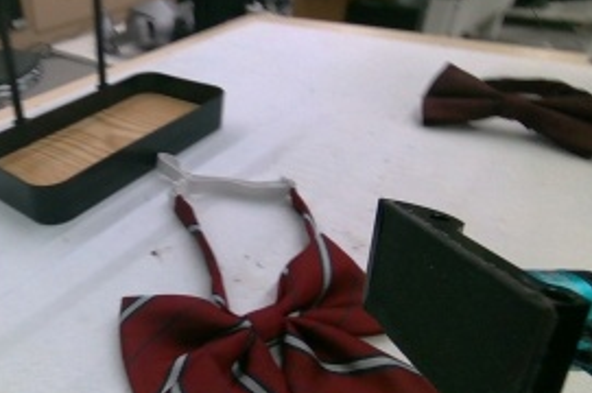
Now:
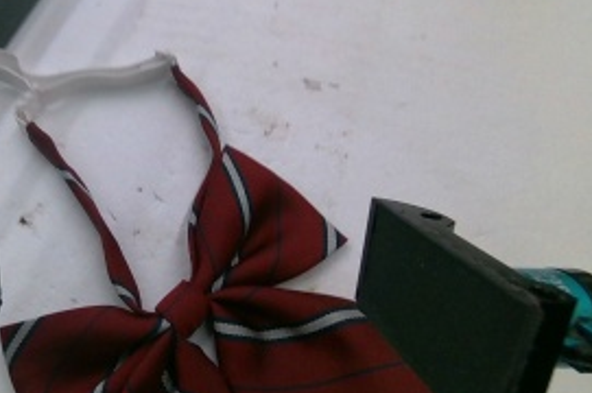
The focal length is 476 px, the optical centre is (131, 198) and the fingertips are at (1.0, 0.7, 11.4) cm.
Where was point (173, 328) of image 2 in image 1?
[253, 328]
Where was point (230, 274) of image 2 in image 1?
[305, 312]
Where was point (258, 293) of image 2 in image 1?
[324, 327]
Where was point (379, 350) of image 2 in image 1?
[419, 392]
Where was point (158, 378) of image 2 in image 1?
[231, 363]
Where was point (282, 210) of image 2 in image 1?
[355, 289]
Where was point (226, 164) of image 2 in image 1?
[319, 243]
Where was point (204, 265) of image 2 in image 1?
[287, 298]
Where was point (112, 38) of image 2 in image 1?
[249, 169]
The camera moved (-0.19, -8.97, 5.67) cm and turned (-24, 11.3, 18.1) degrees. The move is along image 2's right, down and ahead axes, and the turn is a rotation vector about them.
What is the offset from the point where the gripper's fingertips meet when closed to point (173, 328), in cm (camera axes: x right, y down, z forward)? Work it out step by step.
Match in image 1: (253, 328)
Lens distortion: small
With the camera's turn undone = (253, 328) rotated by (24, -11.3, -18.1) degrees = (158, 99)
Shift in y = 99 - 328 = -229 px
Pixels from centre = 99 - 198 = -99 px
Depth = (focal length * move down - pixels from centre * move ahead) / shift = (476 * (-8.97) - (-99) * 5.67) / (-229) = (-4269.72 - (-561.33)) / (-229) = -3708.39 / (-229) = 16.2 cm
Right of the camera = (x - centre x) * depth / focal length = (173 - 131) * 16.2 / 476 = 1.4 cm
Down from the camera = (y - centre y) * depth / focal length = (328 - 198) * 16.2 / 476 = 4.4 cm
From the fingertips = (right, down, depth) - fingertips = (1.4, 4.4, 16.2) - (1.0, 0.7, 11.4) = (0.4, 3.7, 4.8) cm
Would the fingertips close on that exact spot? no
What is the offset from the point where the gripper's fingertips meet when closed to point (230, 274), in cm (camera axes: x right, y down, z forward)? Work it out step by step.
Match in image 1: (305, 312)
Lens distortion: small
With the camera's turn undone = (305, 312) rotated by (24, -11.3, -18.1) degrees = (200, 68)
Shift in y = 68 - 274 = -206 px
Pixels from centre = 68 - 198 = -130 px
Depth = (focal length * move down - pixels from centre * move ahead) / shift = (476 * (-8.97) - (-130) * 5.67) / (-206) = (-4269.72 - (-737.1)) / (-206) = -3532.62 / (-206) = 17.1 cm
Right of the camera = (x - centre x) * depth / focal length = (230 - 131) * 17.1 / 476 = 3.6 cm
Down from the camera = (y - centre y) * depth / focal length = (274 - 198) * 17.1 / 476 = 2.7 cm
From the fingertips = (right, down, depth) - fingertips = (3.6, 2.7, 17.1) - (1.0, 0.7, 11.4) = (2.6, 2.0, 5.7) cm
Would the fingertips close on that exact spot? no
